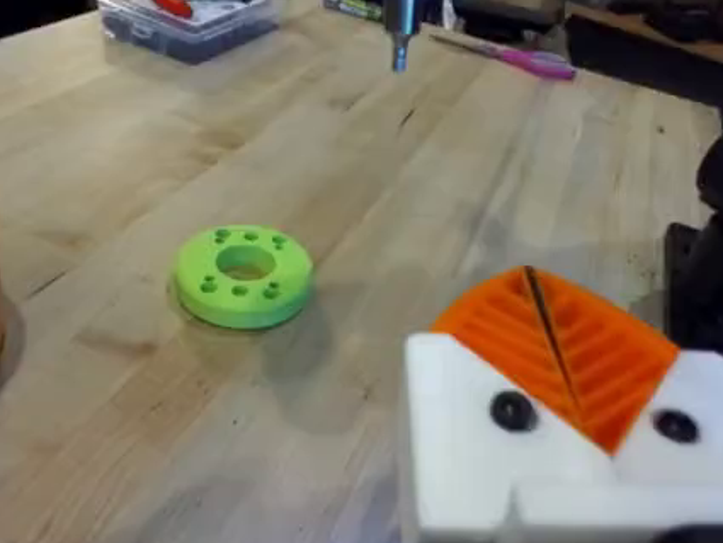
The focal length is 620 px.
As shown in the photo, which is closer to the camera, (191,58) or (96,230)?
(96,230)

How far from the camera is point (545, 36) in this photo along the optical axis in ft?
4.383

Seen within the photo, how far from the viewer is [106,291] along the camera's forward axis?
1.288 ft

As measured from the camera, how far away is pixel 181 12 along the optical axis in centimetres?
68.2

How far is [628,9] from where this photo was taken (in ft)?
5.584

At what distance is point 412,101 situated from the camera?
0.700m

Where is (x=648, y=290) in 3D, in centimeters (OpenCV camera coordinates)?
(22.7, 1.5, 48.5)

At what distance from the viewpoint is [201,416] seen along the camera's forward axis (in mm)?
330

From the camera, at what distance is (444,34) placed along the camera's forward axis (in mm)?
908

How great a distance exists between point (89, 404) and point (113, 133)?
296 millimetres

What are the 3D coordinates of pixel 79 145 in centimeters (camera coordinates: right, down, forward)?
(-23.4, -10.4, 51.9)

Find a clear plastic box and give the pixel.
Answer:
[191,14]

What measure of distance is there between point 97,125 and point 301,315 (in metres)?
0.291

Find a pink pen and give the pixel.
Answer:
(519, 57)

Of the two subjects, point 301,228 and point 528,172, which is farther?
point 528,172

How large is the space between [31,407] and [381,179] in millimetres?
334

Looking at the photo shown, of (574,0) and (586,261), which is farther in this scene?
(574,0)

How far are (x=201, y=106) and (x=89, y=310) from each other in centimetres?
29.5

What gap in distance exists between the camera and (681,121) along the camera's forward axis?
2.580ft
